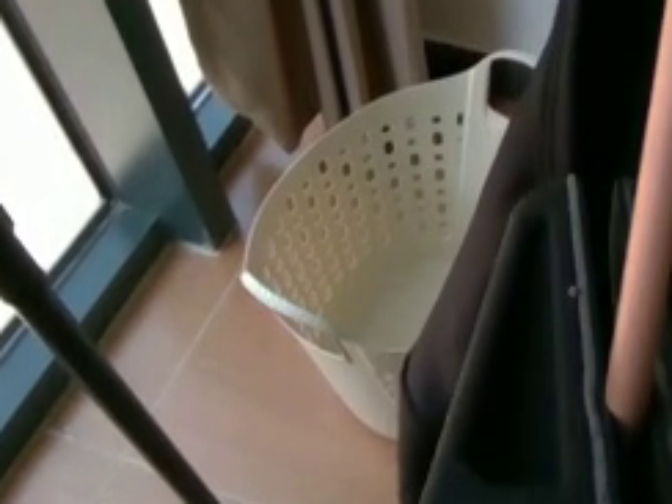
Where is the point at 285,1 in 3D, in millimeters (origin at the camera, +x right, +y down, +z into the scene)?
(-66, -354, 1297)

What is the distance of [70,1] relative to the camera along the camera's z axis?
3.746ft

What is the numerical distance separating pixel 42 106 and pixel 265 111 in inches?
12.22

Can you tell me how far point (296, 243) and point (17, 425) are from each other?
1.533 ft

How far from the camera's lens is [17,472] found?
1.31m

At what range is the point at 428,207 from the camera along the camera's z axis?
4.297 ft

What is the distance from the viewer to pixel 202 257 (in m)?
1.50

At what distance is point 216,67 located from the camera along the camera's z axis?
1.40 m

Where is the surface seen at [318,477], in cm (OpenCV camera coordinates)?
(-1.9, 30.4, 123.0)

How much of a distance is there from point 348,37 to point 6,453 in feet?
2.44

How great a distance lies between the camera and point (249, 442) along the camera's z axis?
1282mm

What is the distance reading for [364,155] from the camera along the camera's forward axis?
1219 mm

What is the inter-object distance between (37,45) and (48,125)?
0.16m

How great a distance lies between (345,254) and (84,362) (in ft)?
2.38

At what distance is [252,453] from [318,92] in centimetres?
56.8

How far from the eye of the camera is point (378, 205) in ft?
4.21

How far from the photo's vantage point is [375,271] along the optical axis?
1329mm

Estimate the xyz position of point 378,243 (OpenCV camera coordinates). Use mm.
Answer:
(66, -13, 1316)
